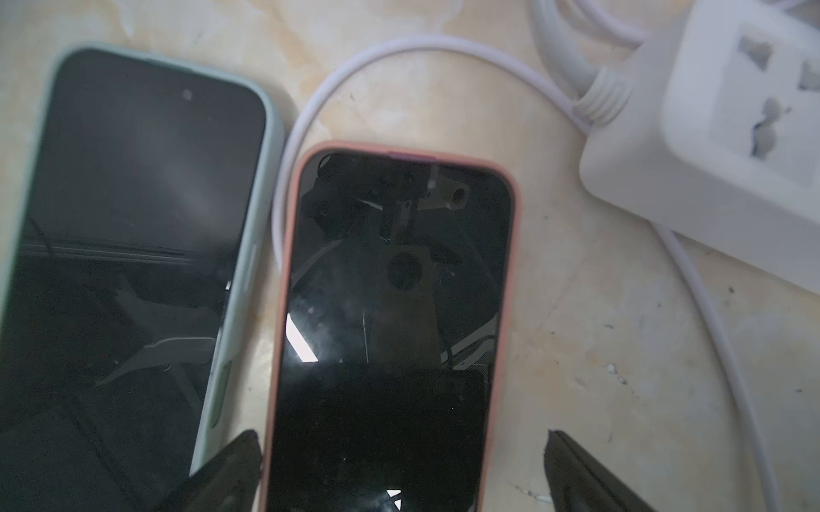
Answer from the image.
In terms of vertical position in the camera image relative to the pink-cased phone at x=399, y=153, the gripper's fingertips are further down.
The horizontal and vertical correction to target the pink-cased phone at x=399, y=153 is 0.3 cm left and 7.5 cm up.
